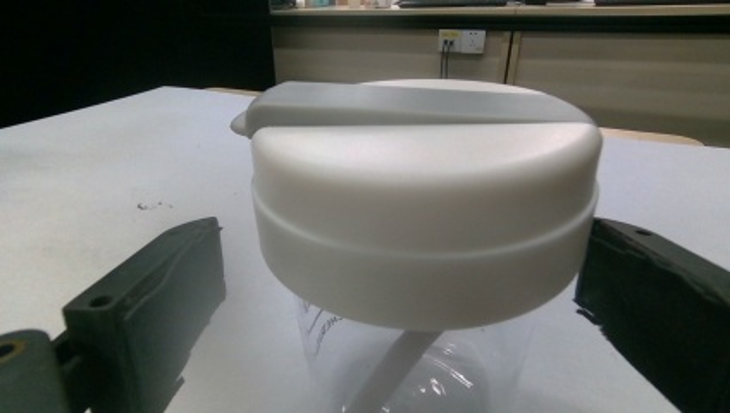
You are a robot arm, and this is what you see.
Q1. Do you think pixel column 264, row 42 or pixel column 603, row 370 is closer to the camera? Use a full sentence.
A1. Of pixel column 603, row 370 and pixel column 264, row 42, the one nearer the lens is pixel column 603, row 370.

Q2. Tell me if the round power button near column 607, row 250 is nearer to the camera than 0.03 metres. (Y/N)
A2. I don't see any round power button in this image.

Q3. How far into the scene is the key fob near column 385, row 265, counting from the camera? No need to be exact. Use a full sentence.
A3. I can't find the key fob in this picture.

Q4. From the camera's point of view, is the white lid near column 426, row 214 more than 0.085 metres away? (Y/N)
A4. N.

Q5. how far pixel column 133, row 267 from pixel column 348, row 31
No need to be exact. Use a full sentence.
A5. The straight-line distance between pixel column 133, row 267 and pixel column 348, row 31 is 1.69 metres.

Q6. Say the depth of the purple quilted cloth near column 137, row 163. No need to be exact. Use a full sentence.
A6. I can't answer that: there isn't a purple quilted cloth in the photo.

